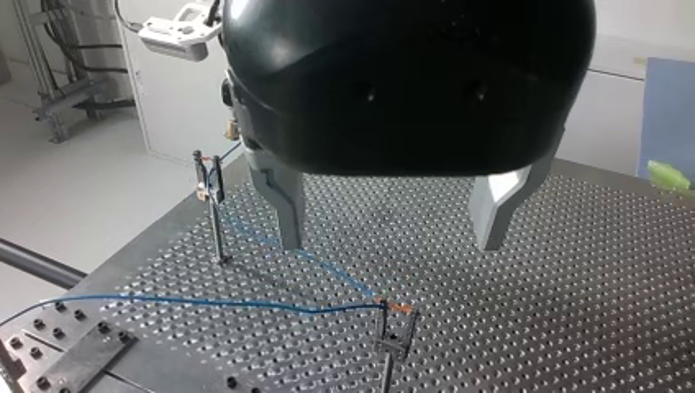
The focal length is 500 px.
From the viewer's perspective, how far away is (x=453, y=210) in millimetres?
806

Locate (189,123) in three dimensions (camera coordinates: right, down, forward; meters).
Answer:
(-0.645, -0.333, 1.984)

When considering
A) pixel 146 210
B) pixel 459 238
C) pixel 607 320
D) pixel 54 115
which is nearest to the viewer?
pixel 607 320

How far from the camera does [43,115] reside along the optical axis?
2.090 m

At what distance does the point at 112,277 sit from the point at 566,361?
56.8 centimetres

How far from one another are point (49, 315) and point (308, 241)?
0.332 m

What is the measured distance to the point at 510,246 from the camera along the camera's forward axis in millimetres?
741

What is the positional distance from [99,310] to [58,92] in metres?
1.924

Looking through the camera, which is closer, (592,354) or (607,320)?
(592,354)

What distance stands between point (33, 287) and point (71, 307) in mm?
1179

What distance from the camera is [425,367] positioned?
1.846 ft

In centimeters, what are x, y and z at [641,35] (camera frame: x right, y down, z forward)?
(70.1, -41.7, 120.9)

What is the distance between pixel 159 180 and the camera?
6.725 feet

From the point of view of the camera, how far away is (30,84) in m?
2.689

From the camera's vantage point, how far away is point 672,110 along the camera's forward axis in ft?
3.632

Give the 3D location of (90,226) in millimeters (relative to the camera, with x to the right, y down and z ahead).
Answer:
(-939, 70, 1804)

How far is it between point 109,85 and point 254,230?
1.973 m

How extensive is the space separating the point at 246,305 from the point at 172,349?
0.094 metres

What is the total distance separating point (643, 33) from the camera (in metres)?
1.207

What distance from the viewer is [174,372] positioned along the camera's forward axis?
0.539m

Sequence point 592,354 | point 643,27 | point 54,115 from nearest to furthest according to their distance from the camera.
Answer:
1. point 592,354
2. point 643,27
3. point 54,115

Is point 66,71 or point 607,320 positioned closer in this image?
point 607,320

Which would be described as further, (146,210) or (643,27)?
(146,210)
